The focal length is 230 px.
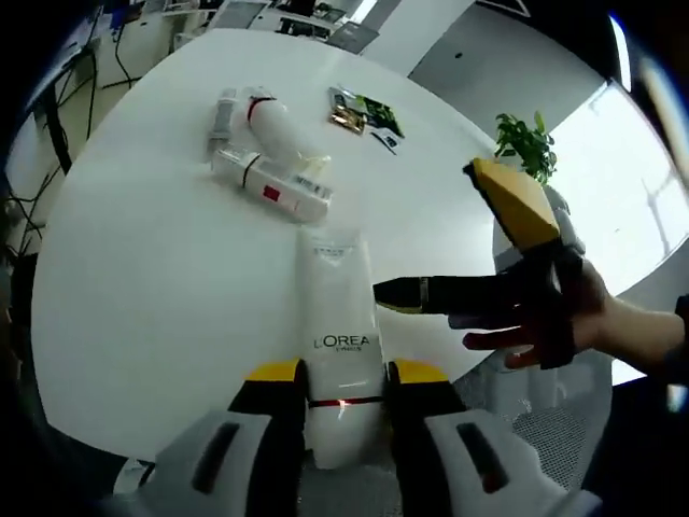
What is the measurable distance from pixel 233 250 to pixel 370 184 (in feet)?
0.610

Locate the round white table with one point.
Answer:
(150, 292)

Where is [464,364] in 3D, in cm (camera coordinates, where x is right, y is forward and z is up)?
(13.7, 22.2, -12.5)

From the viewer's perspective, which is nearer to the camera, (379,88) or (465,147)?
(379,88)

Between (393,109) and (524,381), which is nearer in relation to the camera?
(524,381)

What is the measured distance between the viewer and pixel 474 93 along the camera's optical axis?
2.002 m

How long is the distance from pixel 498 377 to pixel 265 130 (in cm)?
42.9

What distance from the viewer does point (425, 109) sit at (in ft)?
2.084

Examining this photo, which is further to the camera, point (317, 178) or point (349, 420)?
point (317, 178)

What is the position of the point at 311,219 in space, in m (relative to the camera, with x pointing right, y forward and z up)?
(-0.034, 0.204, 0.036)

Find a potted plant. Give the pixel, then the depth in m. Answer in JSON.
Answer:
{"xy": [522, 145], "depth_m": 0.685}

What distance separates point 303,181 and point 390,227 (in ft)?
0.378

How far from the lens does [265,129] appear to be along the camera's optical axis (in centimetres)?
20.5

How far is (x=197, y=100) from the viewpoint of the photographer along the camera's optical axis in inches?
8.39

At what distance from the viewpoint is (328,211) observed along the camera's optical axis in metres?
0.227

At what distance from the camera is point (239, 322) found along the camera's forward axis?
14.6 cm

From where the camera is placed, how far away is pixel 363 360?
0.335 ft

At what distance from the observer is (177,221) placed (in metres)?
0.150

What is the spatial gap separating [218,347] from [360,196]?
21.2cm
